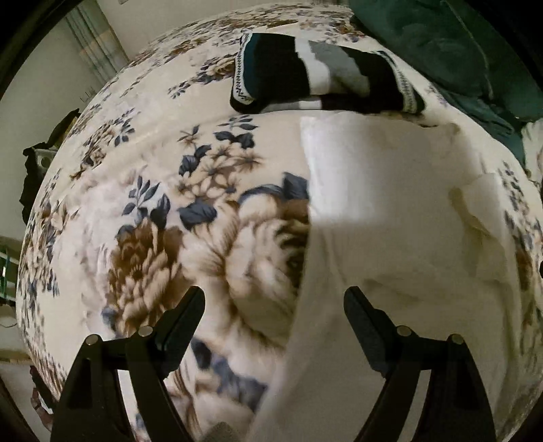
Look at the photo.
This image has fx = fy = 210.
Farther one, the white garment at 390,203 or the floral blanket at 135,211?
floral blanket
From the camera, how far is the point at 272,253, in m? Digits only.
0.199
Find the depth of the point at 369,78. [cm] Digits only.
21.4
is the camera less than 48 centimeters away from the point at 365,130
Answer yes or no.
yes
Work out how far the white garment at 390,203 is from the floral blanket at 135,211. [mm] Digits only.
317
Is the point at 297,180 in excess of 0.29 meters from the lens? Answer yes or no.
no
